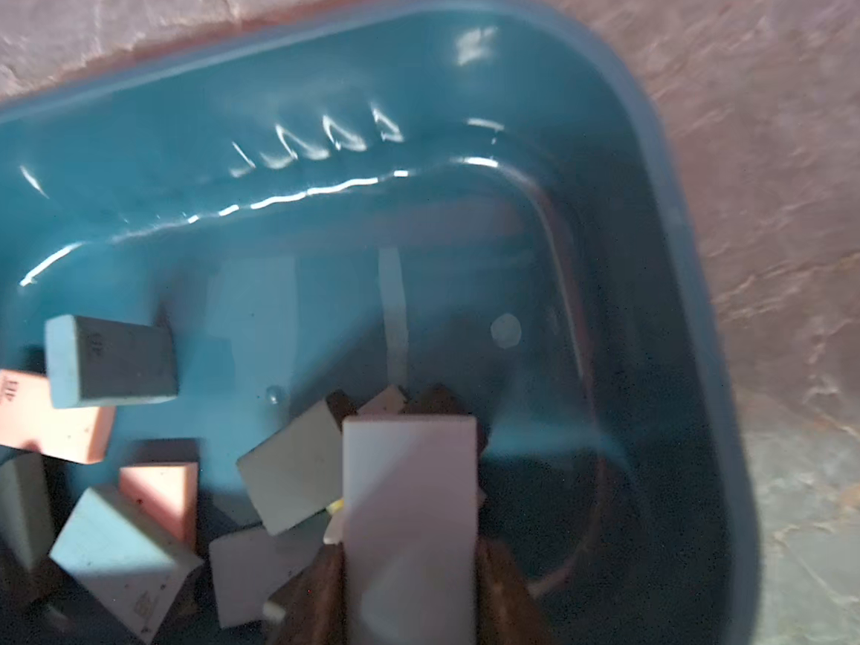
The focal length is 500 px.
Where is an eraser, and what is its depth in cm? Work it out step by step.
Position in the image: (111, 365)
Endpoints: (46, 362), (174, 355)
Apparent span = √((174 - 46)² + (362 - 355)²) = 128 px
Real span ≈ 4.1 cm
Distance = focal length × real span / apparent span = 500 × 4.1 / 128 = 16.0 cm
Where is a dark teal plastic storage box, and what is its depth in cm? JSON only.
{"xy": [379, 195], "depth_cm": 18.0}
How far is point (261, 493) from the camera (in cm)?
15.4
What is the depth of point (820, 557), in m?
0.14
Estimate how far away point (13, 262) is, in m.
0.19
